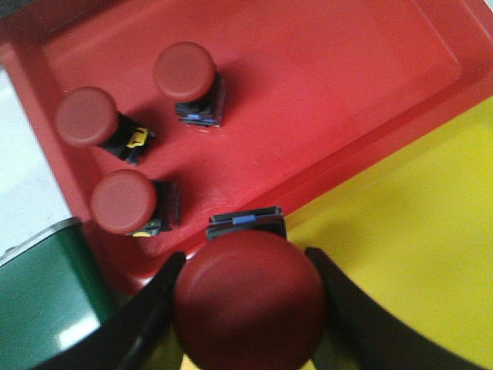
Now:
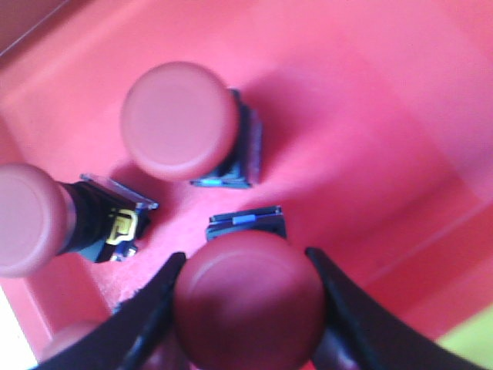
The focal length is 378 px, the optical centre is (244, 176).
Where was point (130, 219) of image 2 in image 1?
[143, 133]
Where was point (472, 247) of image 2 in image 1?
[333, 164]
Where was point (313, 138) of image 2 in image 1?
[256, 103]
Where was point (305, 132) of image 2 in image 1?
[251, 99]
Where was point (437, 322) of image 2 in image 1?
[308, 197]
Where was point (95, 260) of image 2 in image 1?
[119, 156]
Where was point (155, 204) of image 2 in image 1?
[154, 134]
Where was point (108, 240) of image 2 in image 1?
[127, 145]
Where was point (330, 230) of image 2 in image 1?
[260, 157]
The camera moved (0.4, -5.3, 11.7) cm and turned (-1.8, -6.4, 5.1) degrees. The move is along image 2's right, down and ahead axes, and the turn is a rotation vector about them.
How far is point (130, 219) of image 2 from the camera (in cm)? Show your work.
Same point in image 1: (143, 133)
Lens distortion: small
Without the rotation = (143, 133) rotated by (1.8, 6.4, -5.1) degrees = (183, 129)
Shift in y = 129 - 219 = -90 px
Pixels from centre = 129 - 176 = -47 px
Depth = (focal length · move down - pixels from centre · move ahead) / shift = (378 · (-5.3) - (-47) · 11.7) / (-90) = (-2003.4 - (-549.9)) / (-90) = -1453.5 / (-90) = 16.1 cm
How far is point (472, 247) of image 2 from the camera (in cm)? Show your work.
Same point in image 1: (333, 164)
Lens distortion: small
Without the rotation = (333, 164) rotated by (1.8, 6.4, -5.1) degrees = (377, 141)
Shift in y = 141 - 247 = -106 px
Pixels from centre = 141 - 176 = -35 px
Depth = (focal length · move down - pixels from centre · move ahead) / shift = (378 · (-5.3) - (-35) · 11.7) / (-106) = (-2003.4 - (-409.5)) / (-106) = -1593.9 / (-106) = 15.0 cm
